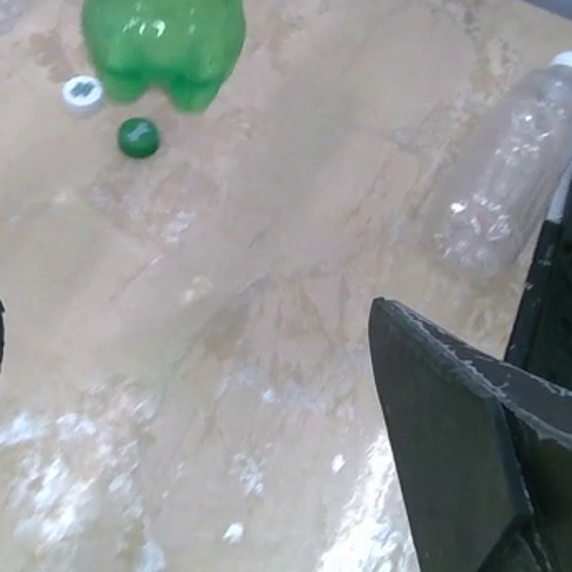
Relative to the green cap at (136, 135), is the gripper on the left side? Answer yes or no. No.
Considering the bottle at (486, 204) and the white cap at (82, 93), which is closer to the gripper's fingertip position? The bottle.
